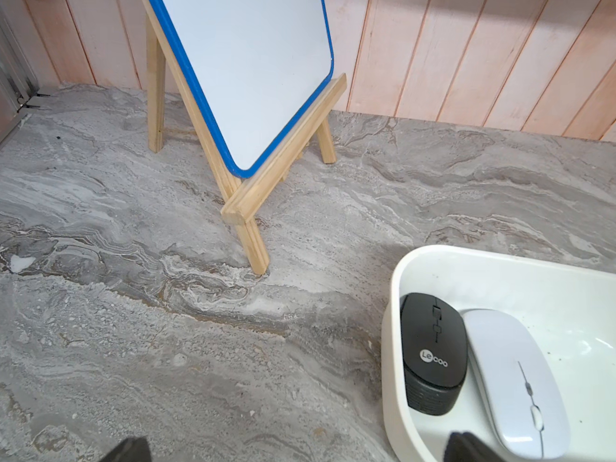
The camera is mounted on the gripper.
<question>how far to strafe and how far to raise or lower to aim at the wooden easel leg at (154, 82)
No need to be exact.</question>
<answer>Correction is 6 inches to the left and 4 inches up.</answer>
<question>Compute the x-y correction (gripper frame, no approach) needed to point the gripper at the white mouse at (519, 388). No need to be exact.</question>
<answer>In gripper coordinates, pointing the fingers straight at the white mouse at (519, 388) calls for a shift of 6 inches to the right and 4 inches down.</answer>
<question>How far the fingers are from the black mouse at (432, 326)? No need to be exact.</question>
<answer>7 inches in a straight line.</answer>
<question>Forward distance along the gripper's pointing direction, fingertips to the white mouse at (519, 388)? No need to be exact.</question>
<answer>Roughly 4 inches ahead of the tips.</answer>
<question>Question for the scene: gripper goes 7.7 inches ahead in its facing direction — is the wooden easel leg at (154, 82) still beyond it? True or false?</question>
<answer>true</answer>
